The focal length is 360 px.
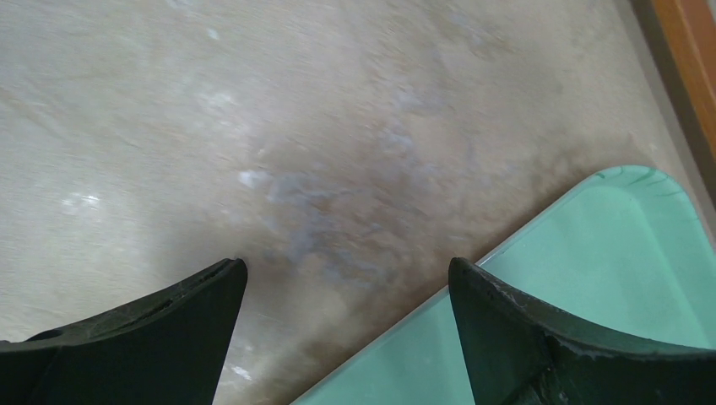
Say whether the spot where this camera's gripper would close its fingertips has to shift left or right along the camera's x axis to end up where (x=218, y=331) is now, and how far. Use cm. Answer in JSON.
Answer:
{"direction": "left", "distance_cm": 4.1}

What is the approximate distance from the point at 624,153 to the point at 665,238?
50mm

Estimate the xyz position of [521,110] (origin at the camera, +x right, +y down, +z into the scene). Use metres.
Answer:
(0.073, -0.044, 0.166)

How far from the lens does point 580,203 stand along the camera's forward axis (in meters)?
0.174

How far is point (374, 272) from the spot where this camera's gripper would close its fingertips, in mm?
20

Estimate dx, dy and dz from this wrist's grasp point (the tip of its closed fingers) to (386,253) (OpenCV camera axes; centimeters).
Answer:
(1.8, -0.3, 1.5)

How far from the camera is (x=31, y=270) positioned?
13.6cm

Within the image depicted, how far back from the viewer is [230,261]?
0.135 m

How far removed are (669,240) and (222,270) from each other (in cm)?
21.4

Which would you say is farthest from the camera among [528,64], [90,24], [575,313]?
[575,313]

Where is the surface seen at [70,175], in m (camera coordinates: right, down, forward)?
(-0.109, -0.012, 0.133)

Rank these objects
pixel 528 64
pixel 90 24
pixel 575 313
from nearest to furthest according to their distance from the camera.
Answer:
pixel 90 24 → pixel 528 64 → pixel 575 313

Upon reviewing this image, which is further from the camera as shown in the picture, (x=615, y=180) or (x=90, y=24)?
(x=615, y=180)

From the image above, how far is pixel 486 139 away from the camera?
0.164 metres

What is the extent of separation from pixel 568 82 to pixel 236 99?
149mm

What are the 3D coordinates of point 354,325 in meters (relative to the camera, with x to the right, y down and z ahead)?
(-0.004, 0.054, 0.165)

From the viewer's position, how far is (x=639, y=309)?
0.192m

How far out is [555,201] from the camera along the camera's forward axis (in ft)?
0.569

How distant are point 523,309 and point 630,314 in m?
0.148

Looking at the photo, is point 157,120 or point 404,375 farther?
point 404,375

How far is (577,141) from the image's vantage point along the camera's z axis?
0.174 meters

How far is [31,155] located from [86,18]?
0.053 m

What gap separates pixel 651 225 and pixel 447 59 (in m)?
0.137

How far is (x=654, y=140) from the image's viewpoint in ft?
0.600

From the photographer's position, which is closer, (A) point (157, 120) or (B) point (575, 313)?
(A) point (157, 120)

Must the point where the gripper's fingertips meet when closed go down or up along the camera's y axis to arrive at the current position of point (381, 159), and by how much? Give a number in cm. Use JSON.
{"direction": "up", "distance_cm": 4.4}

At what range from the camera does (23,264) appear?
135 millimetres
